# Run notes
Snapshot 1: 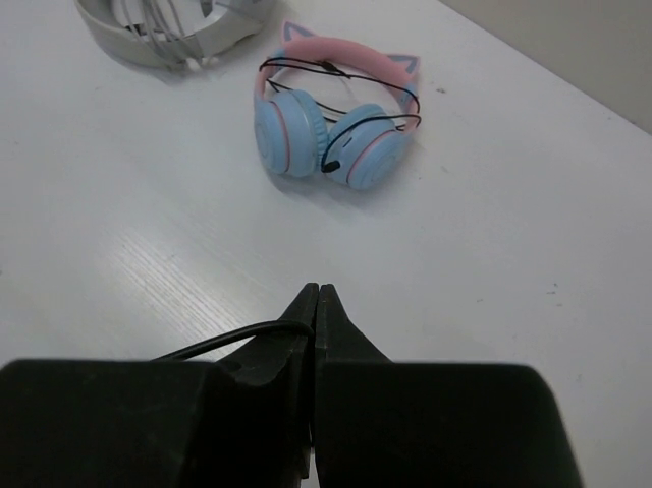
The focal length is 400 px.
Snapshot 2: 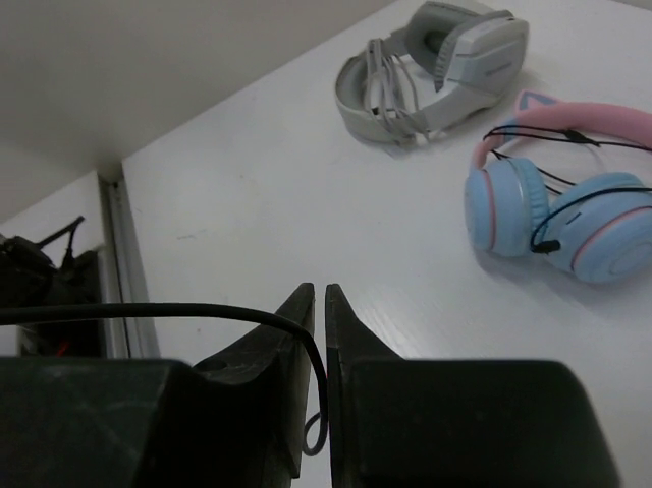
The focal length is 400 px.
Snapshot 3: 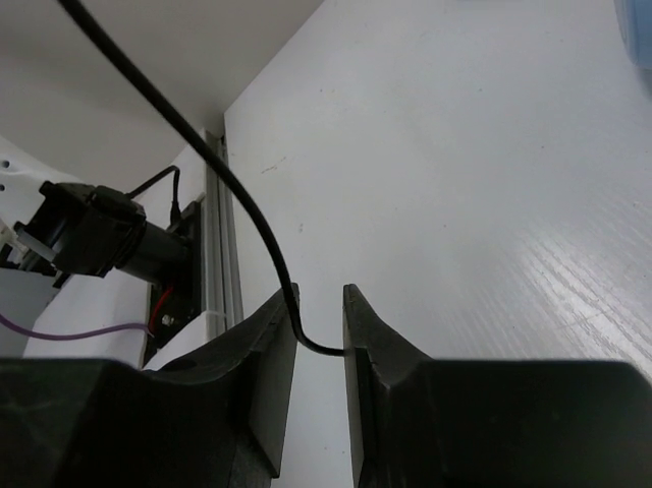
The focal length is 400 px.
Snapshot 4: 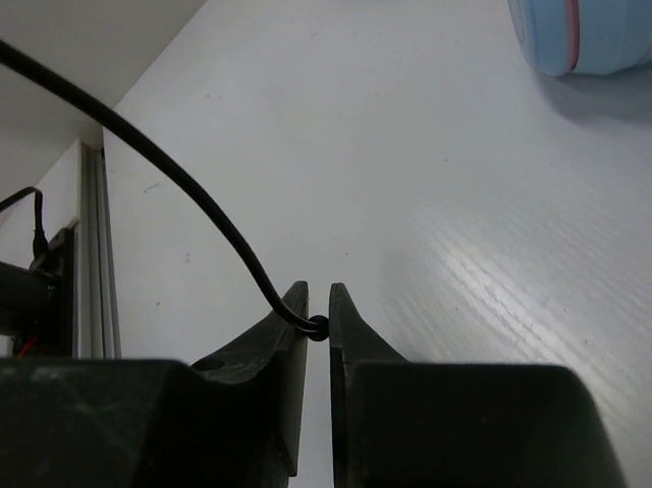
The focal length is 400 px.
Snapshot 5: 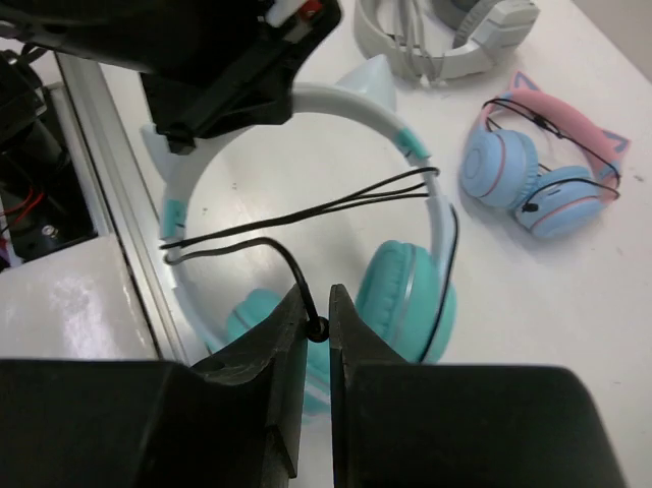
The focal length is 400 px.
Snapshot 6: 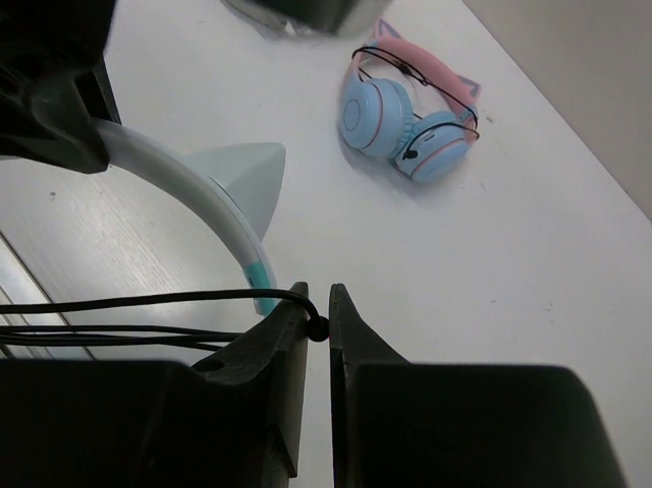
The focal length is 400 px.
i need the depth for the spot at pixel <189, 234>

36.0 cm.

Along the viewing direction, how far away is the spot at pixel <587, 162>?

61.1 cm.

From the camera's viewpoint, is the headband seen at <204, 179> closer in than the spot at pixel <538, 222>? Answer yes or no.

Yes.

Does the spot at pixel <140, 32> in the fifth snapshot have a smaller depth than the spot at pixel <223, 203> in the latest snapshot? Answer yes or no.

Yes.

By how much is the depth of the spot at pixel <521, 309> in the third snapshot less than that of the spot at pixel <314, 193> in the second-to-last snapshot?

24.2 cm.

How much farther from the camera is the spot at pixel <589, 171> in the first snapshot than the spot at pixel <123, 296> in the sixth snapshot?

15.5 cm.

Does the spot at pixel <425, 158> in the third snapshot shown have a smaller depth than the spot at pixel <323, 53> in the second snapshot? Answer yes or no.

Yes.

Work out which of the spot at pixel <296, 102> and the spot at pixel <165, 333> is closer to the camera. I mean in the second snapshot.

The spot at pixel <165, 333>.

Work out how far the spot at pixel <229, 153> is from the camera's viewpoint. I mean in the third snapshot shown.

55.7 cm.

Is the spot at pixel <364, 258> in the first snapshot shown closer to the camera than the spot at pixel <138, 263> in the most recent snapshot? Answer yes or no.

No.

